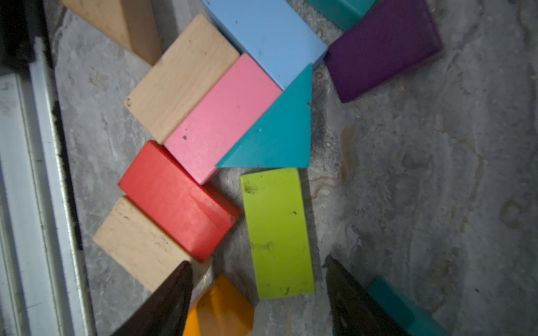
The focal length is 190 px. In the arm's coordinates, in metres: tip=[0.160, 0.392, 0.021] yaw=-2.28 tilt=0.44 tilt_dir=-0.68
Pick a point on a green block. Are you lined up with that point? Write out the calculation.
Green block: at (276, 230)
Where the gripper would land: (261, 271)
Gap right in the image ≈ 0.006 m
Gap up in the image ≈ 0.020 m
Image right, in the arm's axes = (cos(yaw), sin(yaw)) = (cos(-2.28), sin(-2.28)) = (-0.651, -0.759)
Image up, in the arm's axes = (-sin(yaw), cos(yaw)) = (0.759, -0.651)
Move = gap right * image right + gap up * image up = 0.006 * (-0.651, -0.759) + 0.020 * (0.759, -0.651) = (0.011, -0.018) m
Target = tip + move = (0.160, 0.392) + (0.011, -0.018) = (0.171, 0.374) m
Distance to move = sqrt(0.011^2 + (-0.018)^2) = 0.021 m
Lined up (within 0.02 m)? 0.021 >= 0.02, so no
